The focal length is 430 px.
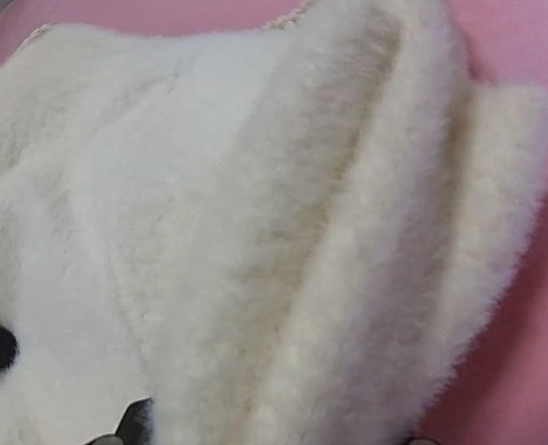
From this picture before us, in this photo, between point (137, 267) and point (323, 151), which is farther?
point (137, 267)

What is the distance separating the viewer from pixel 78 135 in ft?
0.598

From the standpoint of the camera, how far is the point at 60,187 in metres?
0.167

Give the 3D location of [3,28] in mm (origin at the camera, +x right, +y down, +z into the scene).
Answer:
(-942, -708, 1169)

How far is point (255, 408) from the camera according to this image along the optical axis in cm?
7.3

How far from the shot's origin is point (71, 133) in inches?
7.30

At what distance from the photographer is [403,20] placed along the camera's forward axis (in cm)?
10.4

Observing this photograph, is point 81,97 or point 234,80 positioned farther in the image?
point 81,97

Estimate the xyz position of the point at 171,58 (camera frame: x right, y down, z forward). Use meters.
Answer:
(-0.049, -0.080, 0.190)

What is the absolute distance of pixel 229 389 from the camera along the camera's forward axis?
0.077 metres

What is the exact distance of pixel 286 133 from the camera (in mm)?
98

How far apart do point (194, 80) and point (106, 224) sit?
73 millimetres

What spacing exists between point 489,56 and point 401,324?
144 millimetres

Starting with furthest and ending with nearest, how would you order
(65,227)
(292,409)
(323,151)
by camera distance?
(65,227)
(323,151)
(292,409)

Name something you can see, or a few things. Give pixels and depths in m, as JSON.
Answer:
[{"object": "garment", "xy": [263, 222], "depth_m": 0.091}]

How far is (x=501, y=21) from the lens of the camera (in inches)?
6.54

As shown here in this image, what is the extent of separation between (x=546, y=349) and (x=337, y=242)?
0.088 meters

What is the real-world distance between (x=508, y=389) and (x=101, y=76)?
22.8 cm
